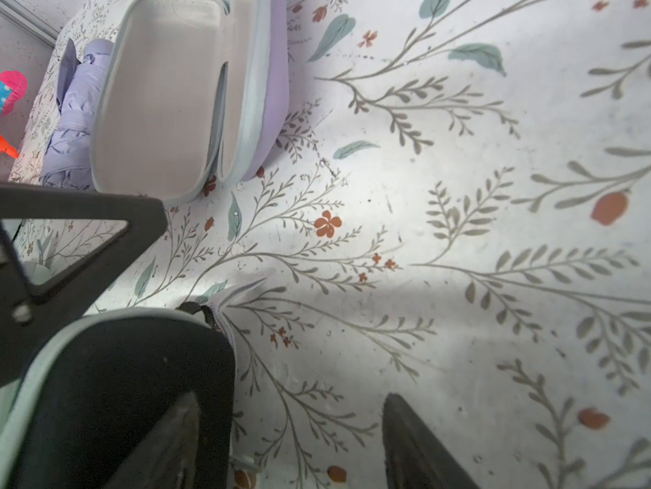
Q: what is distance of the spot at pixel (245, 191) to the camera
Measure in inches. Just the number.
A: 7.6
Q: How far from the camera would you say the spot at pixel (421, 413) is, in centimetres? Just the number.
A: 12.1
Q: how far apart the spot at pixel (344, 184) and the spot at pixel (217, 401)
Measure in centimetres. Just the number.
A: 11.2
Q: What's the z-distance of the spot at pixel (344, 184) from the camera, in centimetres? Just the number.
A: 16.1
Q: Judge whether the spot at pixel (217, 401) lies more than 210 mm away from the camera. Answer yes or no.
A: no
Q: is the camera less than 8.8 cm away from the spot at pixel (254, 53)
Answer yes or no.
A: no
